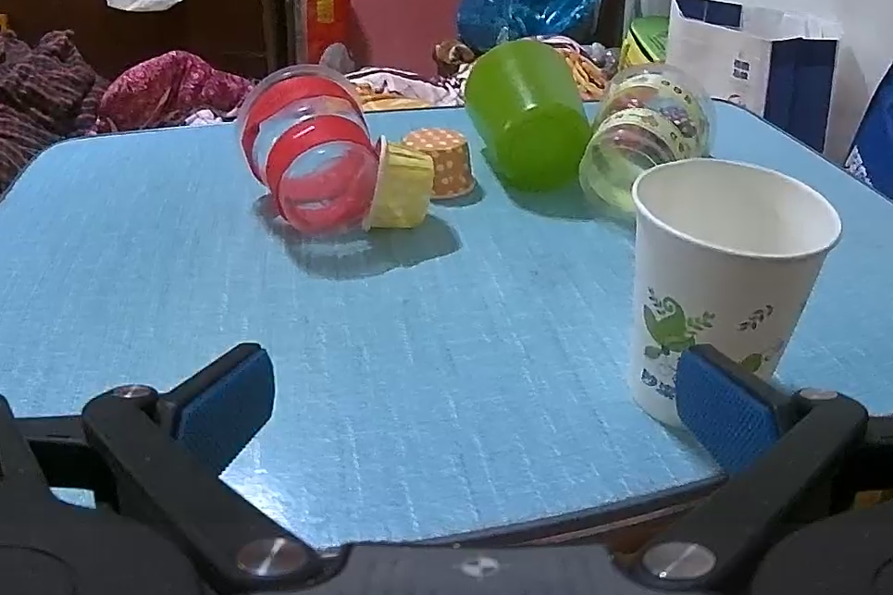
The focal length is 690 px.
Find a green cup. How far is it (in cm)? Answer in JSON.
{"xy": [530, 118], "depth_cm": 38.5}
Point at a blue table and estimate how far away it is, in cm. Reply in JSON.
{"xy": [179, 280], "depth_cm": 31.0}
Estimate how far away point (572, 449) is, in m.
0.223
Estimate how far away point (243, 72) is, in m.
2.454
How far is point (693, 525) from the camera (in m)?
0.064
